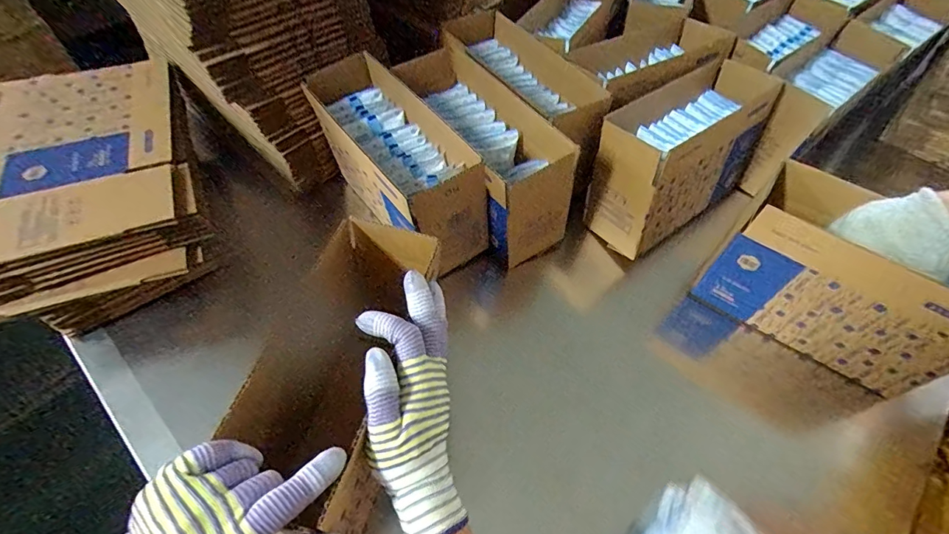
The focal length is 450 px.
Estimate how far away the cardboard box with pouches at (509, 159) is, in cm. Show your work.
Edges: (446, 46), (559, 242)
Actual span ≈ 29.1 cm
Apparent span = √((559 - 446)² + (242 - 46)²) = 226 px
Distance = focal length × actual span / apparent span = 450 × 29.1 / 226 = 57.9 cm
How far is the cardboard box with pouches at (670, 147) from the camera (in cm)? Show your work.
Edges: (740, 63), (608, 247)
Actual span ≈ 30.0 cm
Apparent span = √((740 - 608)² + (247 - 63)²) = 226 px
Distance = focal length × actual span / apparent span = 450 × 30.0 / 226 = 59.7 cm
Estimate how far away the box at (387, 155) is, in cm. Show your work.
Edges: (314, 73), (488, 248)
Actual span ≈ 30.0 cm
Apparent span = √((488 - 314)² + (248 - 73)²) = 247 px
Distance = focal length × actual span / apparent span = 450 × 30.0 / 247 = 54.7 cm
